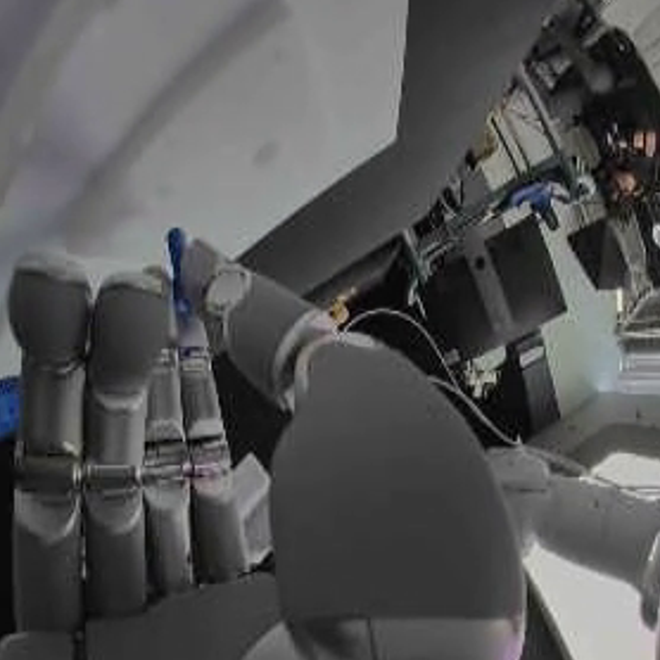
(1) From this vantage point, how far off is the spot at (x=340, y=233)?
Solution: 15.6 inches
(2) Find the distance between the spot at (x=471, y=98) and the camera.
Solution: 9.1 inches
(3) Which is nearer to us in this shot, the spot at (x=404, y=193) or the spot at (x=506, y=312)?
Solution: the spot at (x=404, y=193)
(4) Looking at this photo, what's the depth of the spot at (x=314, y=60)?
Solution: 4.5 inches
(5) Quick one: depth of the spot at (x=136, y=98)?
Solution: 3.1 inches
(6) Less than 9 inches between the lens and the spot at (x=319, y=93)?
Solution: yes
(7) How far is it from the spot at (x=506, y=312) over to the spot at (x=319, y=93)?
Solution: 43.0 inches
